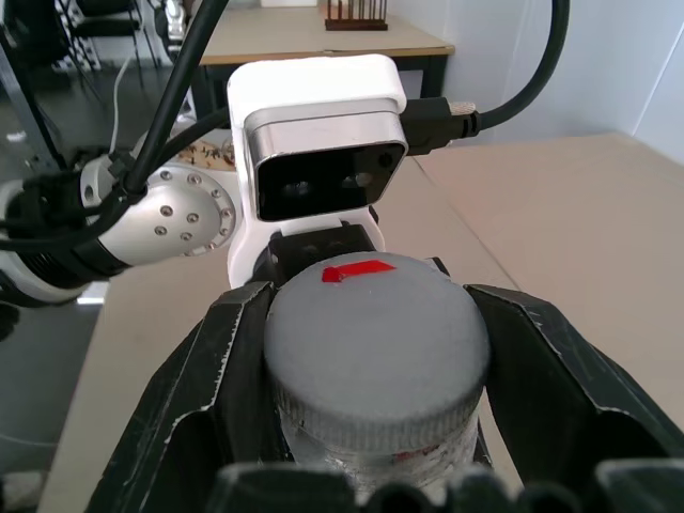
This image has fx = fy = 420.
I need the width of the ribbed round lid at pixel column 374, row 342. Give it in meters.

0.044 m

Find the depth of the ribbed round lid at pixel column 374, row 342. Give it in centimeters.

8.3 cm

